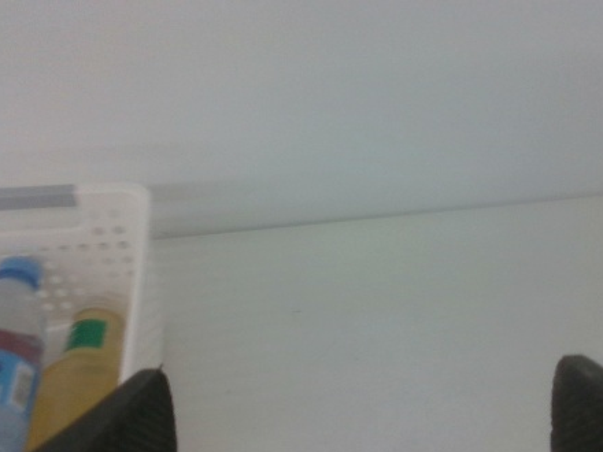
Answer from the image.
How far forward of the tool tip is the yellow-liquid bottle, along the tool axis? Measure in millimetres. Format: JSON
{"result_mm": 290}
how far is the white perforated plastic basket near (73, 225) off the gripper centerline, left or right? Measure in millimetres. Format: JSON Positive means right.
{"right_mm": -216}
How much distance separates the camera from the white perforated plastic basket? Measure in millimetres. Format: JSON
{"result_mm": 486}
